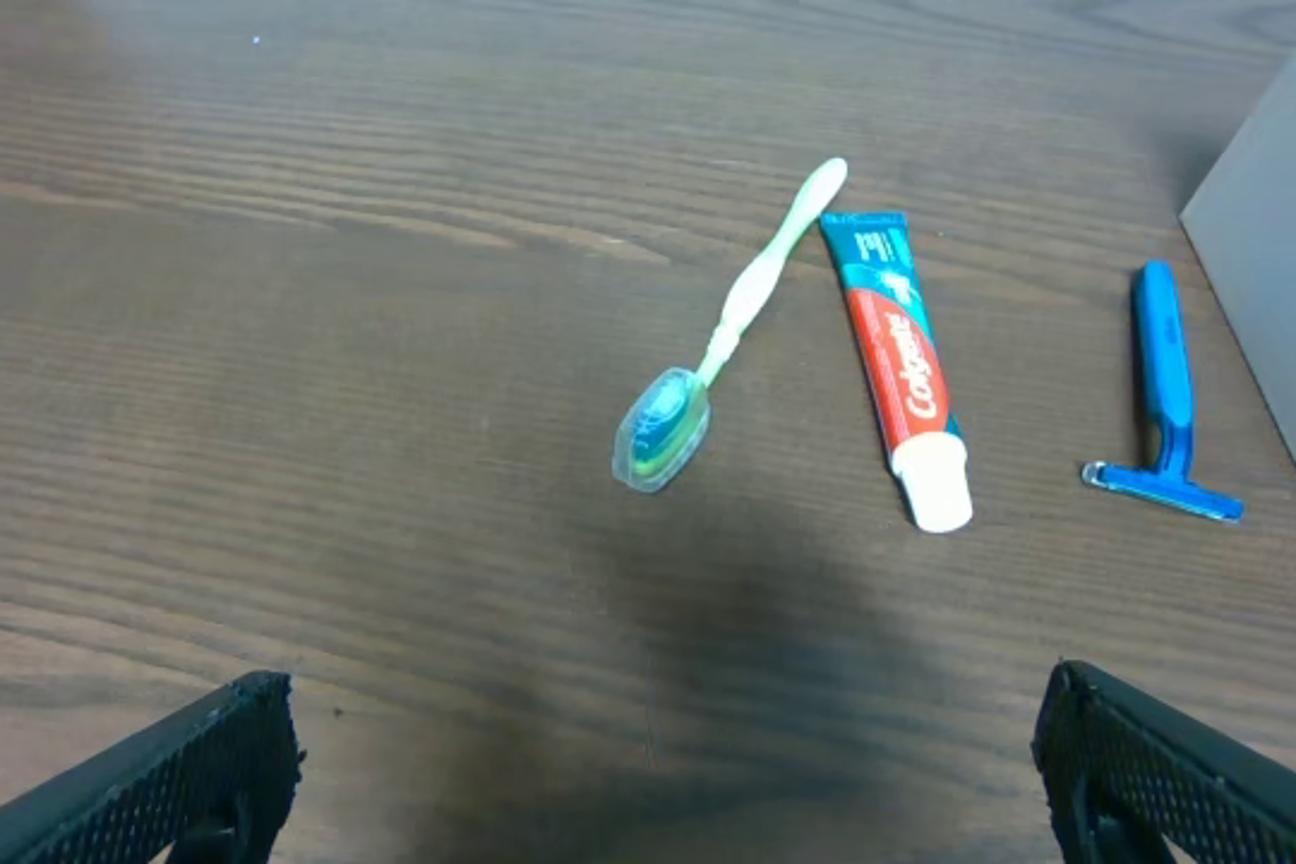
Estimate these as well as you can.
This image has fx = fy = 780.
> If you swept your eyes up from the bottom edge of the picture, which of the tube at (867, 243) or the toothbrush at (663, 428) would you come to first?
The toothbrush
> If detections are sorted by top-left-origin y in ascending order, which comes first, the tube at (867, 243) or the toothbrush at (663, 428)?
The tube
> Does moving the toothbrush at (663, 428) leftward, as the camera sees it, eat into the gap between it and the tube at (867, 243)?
No
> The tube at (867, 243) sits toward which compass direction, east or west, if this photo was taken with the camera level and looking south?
West
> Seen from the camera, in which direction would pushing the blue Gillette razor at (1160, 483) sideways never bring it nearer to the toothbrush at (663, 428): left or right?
Right
